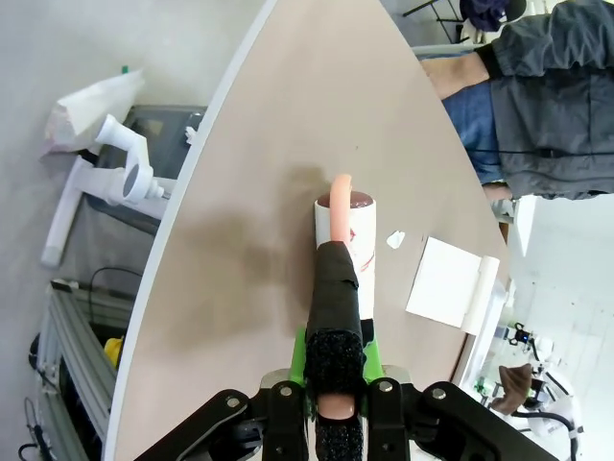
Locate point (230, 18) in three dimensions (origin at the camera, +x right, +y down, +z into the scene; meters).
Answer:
(-0.264, -0.749, 1.026)

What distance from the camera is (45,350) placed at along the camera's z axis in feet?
2.32

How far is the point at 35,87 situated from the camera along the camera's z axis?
64.0 cm

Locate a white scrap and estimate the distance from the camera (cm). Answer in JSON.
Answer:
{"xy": [393, 239], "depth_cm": 36.8}

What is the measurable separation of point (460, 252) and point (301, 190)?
28.8 cm

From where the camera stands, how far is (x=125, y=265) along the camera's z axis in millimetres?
947

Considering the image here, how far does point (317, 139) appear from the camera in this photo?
25.3 centimetres

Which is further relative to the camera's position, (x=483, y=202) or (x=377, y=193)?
(x=483, y=202)

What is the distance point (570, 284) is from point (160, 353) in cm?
406.8

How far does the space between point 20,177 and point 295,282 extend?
0.85 metres

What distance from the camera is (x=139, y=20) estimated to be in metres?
0.81

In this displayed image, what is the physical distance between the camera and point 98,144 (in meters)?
0.77

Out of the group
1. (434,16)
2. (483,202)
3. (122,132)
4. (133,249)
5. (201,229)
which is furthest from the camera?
(434,16)

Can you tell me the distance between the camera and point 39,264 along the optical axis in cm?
74.2

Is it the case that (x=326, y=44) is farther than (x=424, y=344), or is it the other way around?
(x=424, y=344)

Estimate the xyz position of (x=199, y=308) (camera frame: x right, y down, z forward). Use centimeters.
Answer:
(-6.7, 4.5, 20.5)

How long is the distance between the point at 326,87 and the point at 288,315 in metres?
0.18

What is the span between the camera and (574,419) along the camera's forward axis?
0.75m
